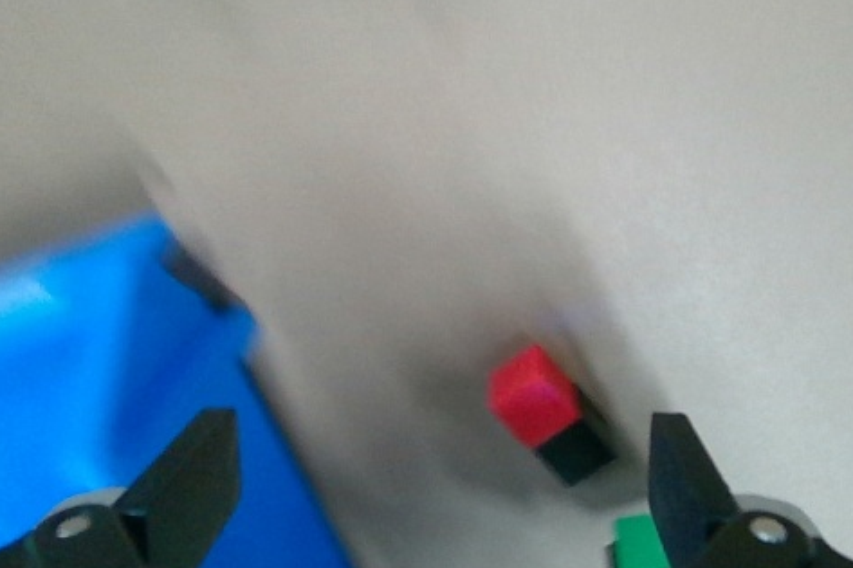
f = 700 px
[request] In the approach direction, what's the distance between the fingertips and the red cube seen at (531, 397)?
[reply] ~0.188 m
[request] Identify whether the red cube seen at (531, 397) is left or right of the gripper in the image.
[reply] right
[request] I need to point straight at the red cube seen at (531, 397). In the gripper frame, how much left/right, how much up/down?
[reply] 0.032 m right / 0.059 m down
